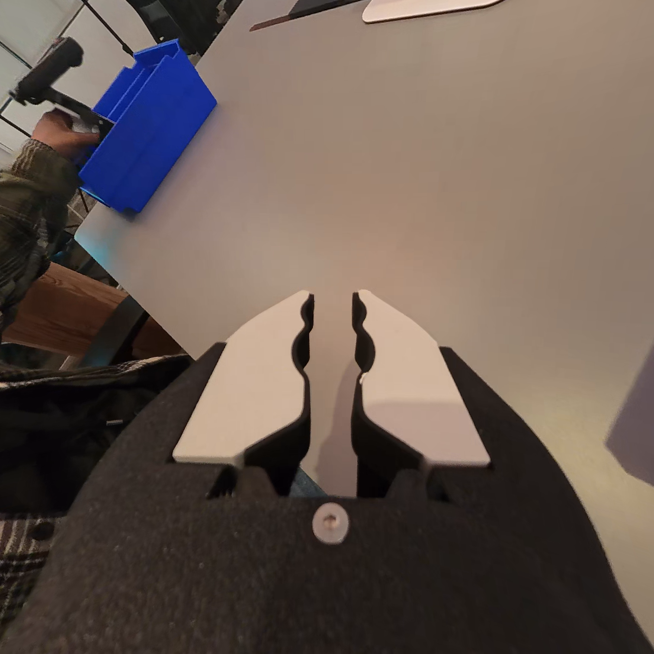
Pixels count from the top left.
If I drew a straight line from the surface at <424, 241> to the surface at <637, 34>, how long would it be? 0.230 m
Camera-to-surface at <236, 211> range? 0.410 m
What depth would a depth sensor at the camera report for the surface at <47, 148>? 0.484 m
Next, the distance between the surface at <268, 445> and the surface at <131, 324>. 0.574 m
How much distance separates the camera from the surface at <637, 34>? 0.225 m
